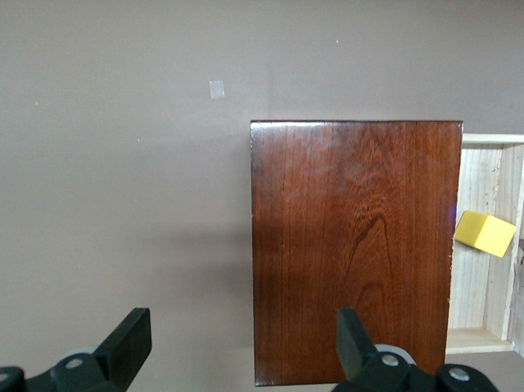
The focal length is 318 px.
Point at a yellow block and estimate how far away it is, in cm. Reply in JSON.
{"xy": [484, 232], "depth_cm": 44.6}
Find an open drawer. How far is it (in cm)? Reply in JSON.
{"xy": [483, 261], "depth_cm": 50.5}
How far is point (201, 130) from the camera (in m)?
0.570
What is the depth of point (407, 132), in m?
0.378
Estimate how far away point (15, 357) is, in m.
0.609
